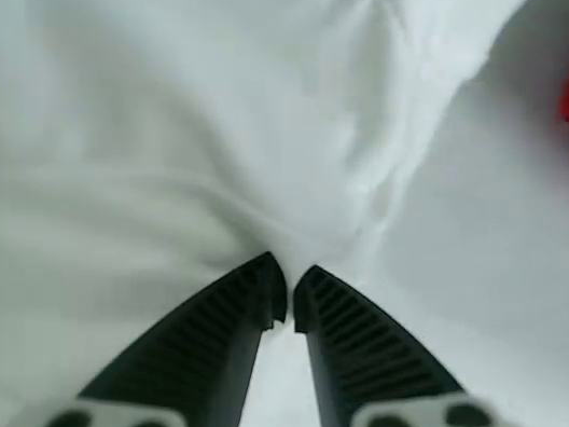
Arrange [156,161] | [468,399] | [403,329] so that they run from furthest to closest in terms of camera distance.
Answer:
[156,161], [403,329], [468,399]

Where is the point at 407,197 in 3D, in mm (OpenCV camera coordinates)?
(33, -4, 126)

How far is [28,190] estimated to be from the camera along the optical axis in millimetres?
125

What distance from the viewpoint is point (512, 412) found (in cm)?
14.7

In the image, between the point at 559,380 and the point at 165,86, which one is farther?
the point at 559,380

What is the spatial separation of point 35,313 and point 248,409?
2.54 inches

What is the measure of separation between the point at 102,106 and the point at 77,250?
0.04 meters

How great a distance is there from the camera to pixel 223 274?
0.434ft

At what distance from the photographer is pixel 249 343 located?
11.0cm

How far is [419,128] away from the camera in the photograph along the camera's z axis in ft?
0.40

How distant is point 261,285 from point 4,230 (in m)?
0.07

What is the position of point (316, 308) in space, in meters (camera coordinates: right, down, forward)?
(0.007, 0.022, 0.111)

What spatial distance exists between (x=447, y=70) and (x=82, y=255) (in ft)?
0.34

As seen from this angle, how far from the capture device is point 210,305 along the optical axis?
0.362 ft

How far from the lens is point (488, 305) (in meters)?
0.14

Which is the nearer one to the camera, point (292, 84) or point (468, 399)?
point (468, 399)

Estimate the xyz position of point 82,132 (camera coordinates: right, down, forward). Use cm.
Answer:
(-4.9, -2.0, 12.1)

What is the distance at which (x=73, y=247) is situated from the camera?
0.13 meters

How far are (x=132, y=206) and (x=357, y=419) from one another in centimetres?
7.9

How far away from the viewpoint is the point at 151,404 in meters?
0.08

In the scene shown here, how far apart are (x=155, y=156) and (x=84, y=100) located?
2.1 centimetres

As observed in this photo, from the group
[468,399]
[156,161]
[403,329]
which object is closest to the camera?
[468,399]

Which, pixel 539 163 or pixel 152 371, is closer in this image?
pixel 152 371
